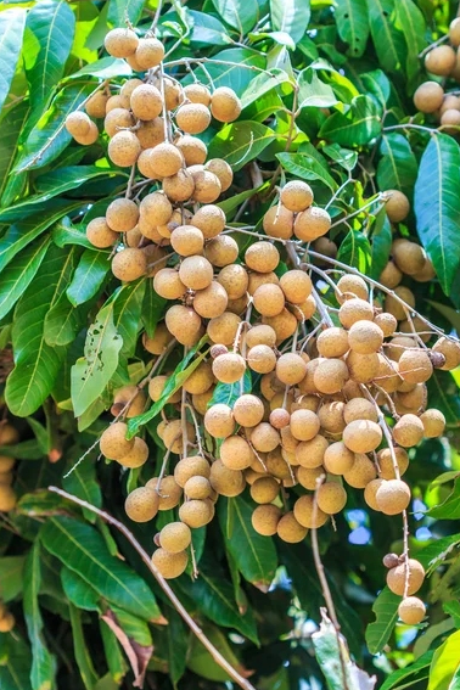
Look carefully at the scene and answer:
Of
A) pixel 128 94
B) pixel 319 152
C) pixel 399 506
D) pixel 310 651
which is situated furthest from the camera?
pixel 310 651

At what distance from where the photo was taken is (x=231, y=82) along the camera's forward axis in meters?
1.20

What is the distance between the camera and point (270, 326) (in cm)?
97

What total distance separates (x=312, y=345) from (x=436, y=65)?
2.11 feet

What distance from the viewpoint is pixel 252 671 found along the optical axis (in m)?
1.56

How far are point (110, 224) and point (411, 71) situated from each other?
0.67 metres

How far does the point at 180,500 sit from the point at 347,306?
1.11ft

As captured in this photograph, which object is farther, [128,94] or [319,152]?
[319,152]

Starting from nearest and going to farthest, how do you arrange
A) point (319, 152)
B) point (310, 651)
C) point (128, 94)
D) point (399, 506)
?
1. point (399, 506)
2. point (128, 94)
3. point (319, 152)
4. point (310, 651)

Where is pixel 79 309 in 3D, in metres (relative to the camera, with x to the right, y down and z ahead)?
(-0.18, -0.04, 1.13)

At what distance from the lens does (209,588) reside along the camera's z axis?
4.57ft

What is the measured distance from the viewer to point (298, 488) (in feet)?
4.25

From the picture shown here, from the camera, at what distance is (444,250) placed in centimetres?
119

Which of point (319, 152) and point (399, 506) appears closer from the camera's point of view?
point (399, 506)

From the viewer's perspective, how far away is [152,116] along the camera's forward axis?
988 millimetres

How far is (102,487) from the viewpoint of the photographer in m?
1.51

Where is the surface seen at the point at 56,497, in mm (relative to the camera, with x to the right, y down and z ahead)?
(-261, 229, 1440)

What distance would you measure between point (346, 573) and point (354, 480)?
0.75 m

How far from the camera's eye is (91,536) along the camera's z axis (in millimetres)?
1389

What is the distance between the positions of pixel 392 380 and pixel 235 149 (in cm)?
35

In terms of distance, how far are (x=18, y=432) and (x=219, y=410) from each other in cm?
69

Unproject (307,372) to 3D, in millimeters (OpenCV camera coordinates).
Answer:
(76, 28, 942)
